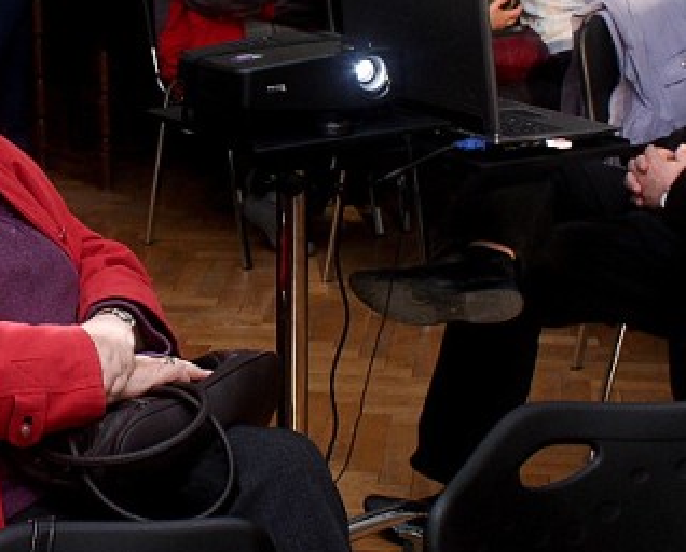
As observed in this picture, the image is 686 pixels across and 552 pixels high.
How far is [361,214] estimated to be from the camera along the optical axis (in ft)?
20.0

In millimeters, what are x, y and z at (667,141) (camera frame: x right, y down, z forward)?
(715, -297, 4572)

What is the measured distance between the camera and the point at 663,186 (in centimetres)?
358

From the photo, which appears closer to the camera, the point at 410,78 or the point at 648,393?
the point at 410,78

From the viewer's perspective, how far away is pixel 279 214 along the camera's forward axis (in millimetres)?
3482

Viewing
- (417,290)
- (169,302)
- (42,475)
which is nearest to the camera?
(42,475)

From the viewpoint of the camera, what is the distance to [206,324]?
508cm

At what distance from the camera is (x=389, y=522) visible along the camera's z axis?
356 cm

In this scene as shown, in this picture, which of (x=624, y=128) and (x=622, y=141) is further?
(x=624, y=128)

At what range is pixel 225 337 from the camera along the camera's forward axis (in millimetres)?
4964

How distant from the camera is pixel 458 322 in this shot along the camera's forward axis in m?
3.60

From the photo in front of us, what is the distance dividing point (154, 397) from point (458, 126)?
108 centimetres

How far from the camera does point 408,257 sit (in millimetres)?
5787

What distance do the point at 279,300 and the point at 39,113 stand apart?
10.6 ft

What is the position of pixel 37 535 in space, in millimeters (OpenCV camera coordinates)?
(-257, 218, 1744)

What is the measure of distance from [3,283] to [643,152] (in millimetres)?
1422

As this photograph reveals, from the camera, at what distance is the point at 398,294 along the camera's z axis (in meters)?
3.37

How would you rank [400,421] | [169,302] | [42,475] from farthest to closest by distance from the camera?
[169,302] > [400,421] > [42,475]

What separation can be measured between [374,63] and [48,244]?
735 mm

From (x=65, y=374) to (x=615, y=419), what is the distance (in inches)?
30.4

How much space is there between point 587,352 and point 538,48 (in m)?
0.89

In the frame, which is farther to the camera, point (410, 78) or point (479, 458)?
point (410, 78)

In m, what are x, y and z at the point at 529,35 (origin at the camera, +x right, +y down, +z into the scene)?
(0.48, -0.62, 5.35)
